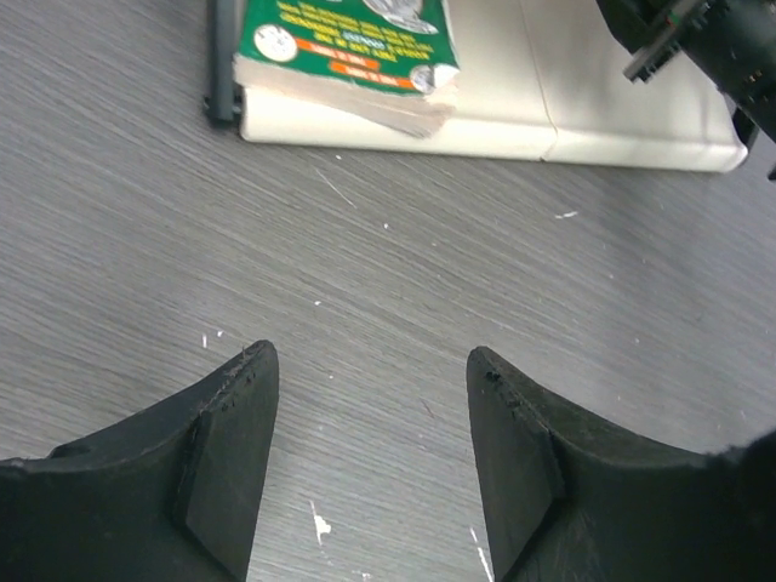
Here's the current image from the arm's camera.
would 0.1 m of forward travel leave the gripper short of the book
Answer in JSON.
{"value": true}
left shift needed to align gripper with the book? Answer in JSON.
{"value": true}
